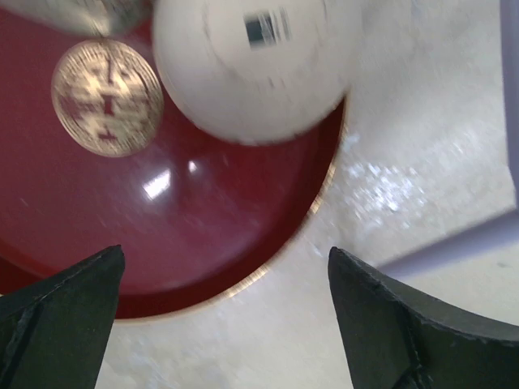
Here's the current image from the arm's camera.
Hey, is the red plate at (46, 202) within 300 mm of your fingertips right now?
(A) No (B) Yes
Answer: B
